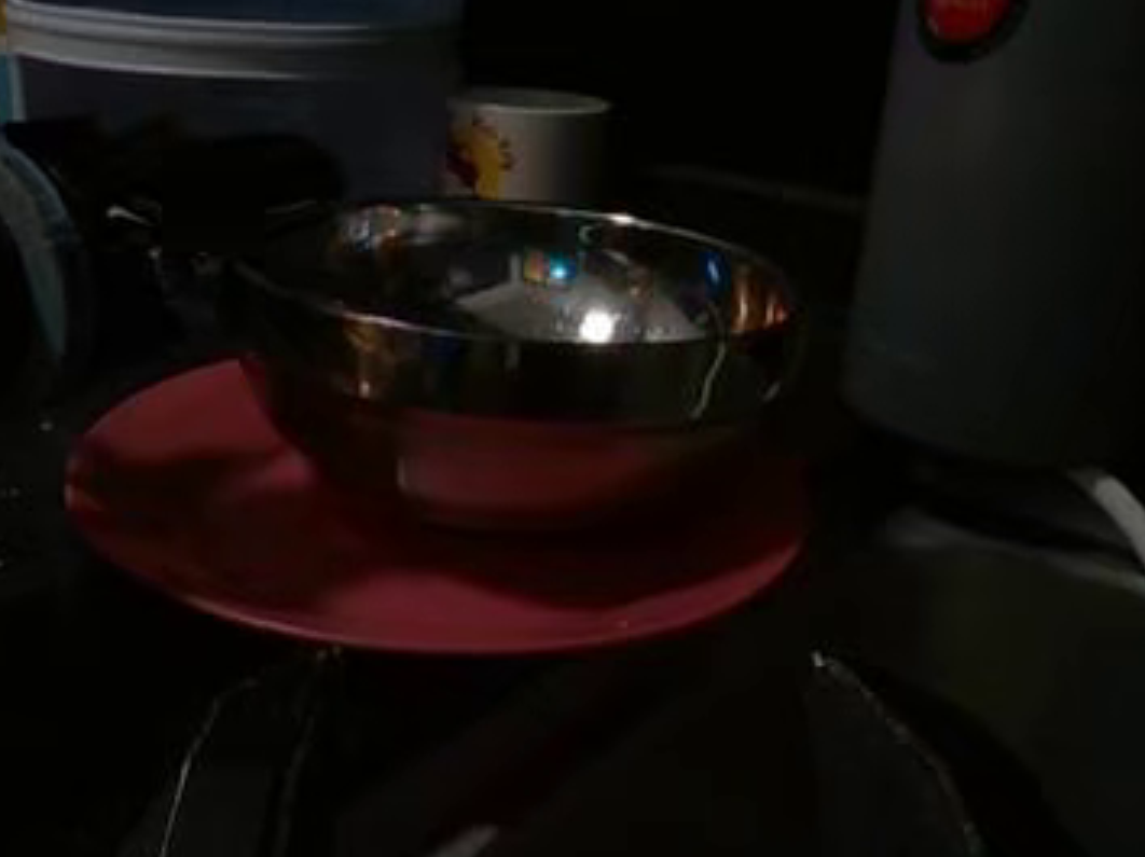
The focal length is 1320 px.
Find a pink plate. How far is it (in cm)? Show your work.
Location: (189, 493)
Opposite edges: (73, 465), (760, 590)
Apparent size = √((760 - 73)² + (590 - 465)²) = 698 px
Physical size ≈ 19.0 cm
Distance = focal length × physical size / apparent size = 1320 × 19.0 / 698 = 35.9 cm
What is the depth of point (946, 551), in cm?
47.1
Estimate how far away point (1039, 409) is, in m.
0.442
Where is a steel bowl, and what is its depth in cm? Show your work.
Location: (383, 331)
Opposite edges: (250, 365), (794, 365)
Apparent size = 794 - 250 = 544 px
Physical size ≈ 13.8 cm
Distance = focal length × physical size / apparent size = 1320 × 13.8 / 544 = 33.5 cm
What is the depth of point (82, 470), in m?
0.366
